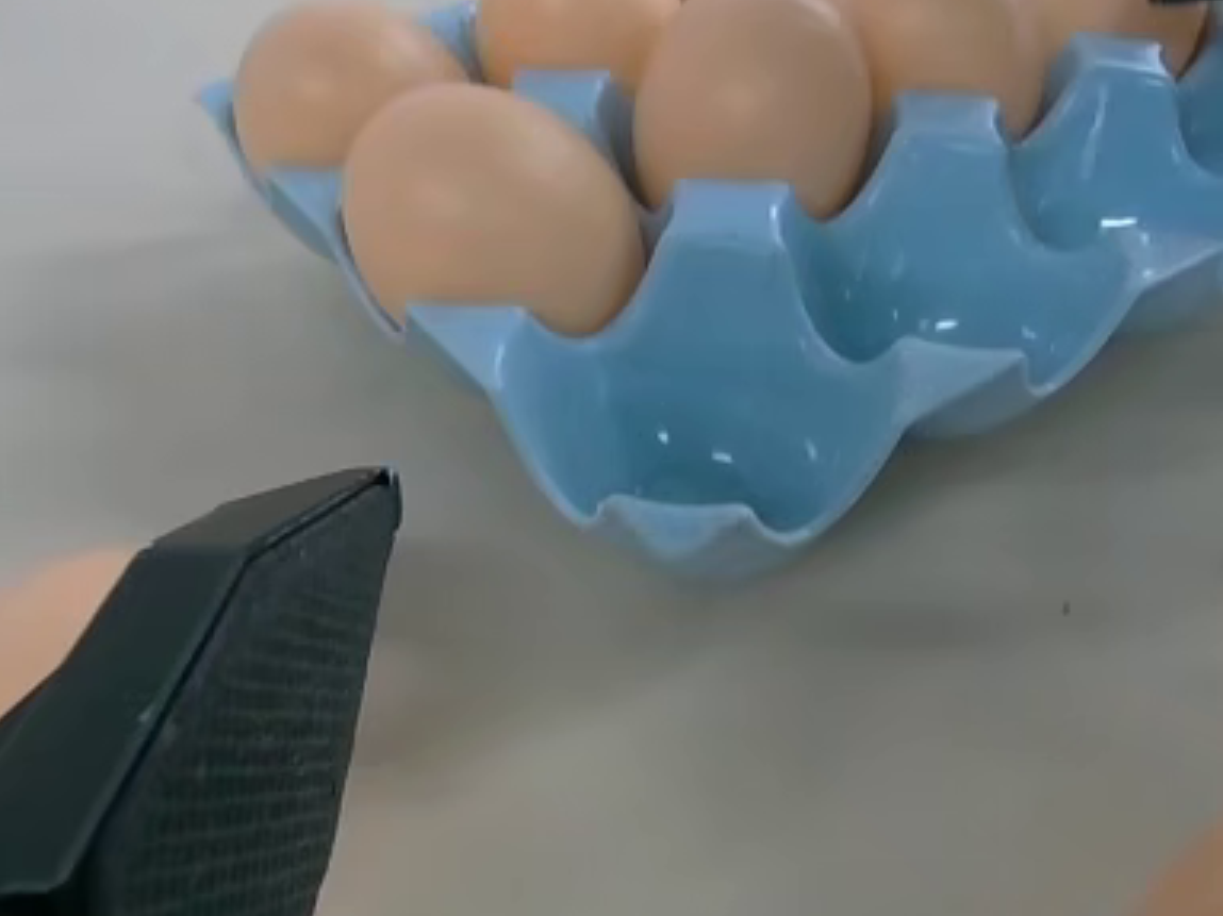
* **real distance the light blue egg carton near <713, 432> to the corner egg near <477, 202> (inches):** 1.8
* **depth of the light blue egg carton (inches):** 7.0
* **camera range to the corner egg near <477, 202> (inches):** 6.7
